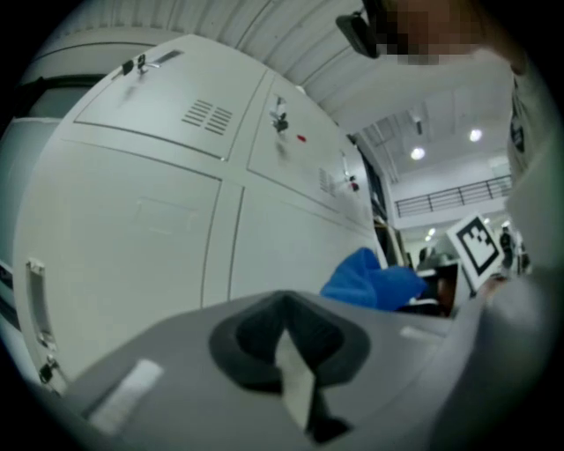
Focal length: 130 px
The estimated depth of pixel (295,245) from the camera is 22.3 cm.
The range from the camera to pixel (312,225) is 25.9 cm.
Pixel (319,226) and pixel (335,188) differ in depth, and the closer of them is pixel (319,226).
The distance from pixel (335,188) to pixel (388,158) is 547.0 cm.
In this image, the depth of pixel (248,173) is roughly 18.9 cm.
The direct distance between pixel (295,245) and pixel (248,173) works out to 13.9 cm.
